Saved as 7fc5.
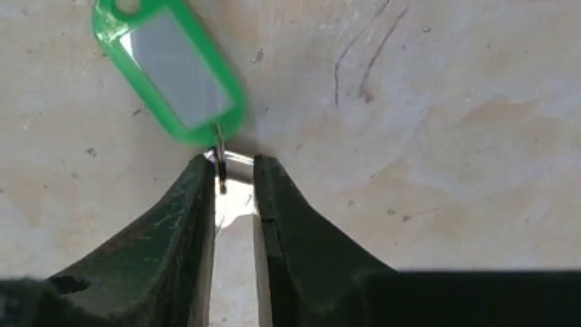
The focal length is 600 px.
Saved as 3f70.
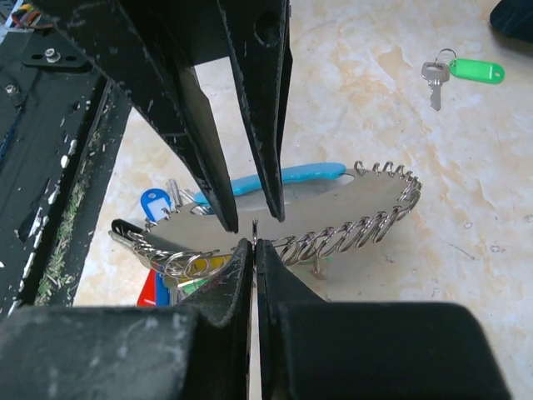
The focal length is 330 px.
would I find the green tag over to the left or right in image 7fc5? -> left
